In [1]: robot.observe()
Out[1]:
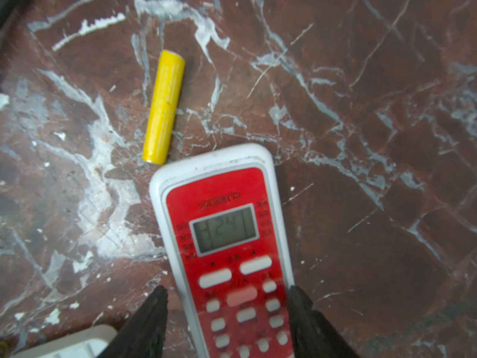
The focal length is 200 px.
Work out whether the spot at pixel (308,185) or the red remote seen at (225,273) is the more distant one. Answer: The spot at pixel (308,185)
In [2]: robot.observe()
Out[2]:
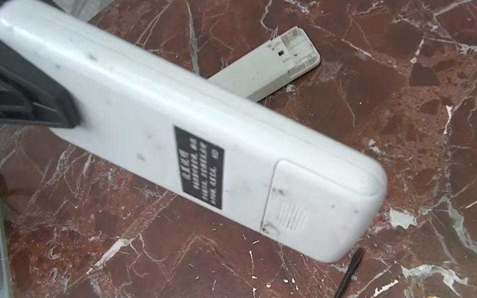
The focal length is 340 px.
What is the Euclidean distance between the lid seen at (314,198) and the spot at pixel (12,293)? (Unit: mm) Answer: Approximately 392 millimetres
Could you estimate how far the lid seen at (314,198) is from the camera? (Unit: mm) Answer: Approximately 103 millimetres
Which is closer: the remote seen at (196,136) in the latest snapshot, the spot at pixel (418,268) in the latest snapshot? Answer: The remote seen at (196,136) in the latest snapshot
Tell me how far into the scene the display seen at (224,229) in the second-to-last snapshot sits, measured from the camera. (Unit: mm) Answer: Approximately 87 millimetres
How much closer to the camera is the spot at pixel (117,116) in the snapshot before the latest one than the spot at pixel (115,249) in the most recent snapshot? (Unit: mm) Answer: 258 millimetres
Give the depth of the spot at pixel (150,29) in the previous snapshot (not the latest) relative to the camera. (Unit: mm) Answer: Approximately 85 millimetres
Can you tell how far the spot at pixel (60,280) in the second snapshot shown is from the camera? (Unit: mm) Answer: Approximately 356 millimetres
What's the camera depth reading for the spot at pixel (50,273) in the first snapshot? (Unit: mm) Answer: Approximately 92 millimetres
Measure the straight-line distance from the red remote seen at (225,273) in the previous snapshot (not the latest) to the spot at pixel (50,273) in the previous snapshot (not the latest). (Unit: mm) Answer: Approximately 86 millimetres
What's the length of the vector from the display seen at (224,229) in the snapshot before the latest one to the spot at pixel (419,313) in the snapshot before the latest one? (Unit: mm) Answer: Approximately 145 millimetres
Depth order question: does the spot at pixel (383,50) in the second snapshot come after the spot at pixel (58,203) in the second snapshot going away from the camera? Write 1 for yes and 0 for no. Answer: 0
